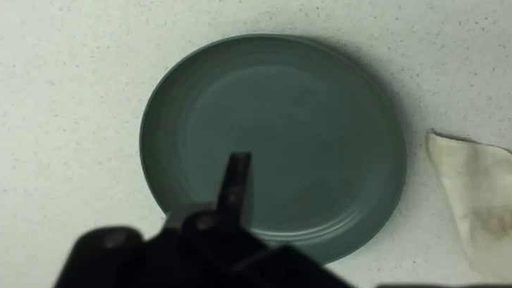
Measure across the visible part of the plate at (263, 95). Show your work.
Real span ≈ 25.3 cm
Edge pixels: (150, 98), (403, 179)
Span in pixels = √((403 − 150)² + (179 − 98)²) = 266 px
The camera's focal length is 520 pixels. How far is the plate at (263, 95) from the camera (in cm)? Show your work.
Depth = focal length × real span / span in pixels = 520 × 25.3 / 266 = 49.5 cm
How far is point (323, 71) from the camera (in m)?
0.472
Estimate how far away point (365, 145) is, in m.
0.499
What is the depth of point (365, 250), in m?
0.559
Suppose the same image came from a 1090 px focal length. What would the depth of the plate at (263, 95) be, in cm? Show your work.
Depth = focal length × real span / span in pixels = 1090 × 25.3 / 266 = 103.7 cm
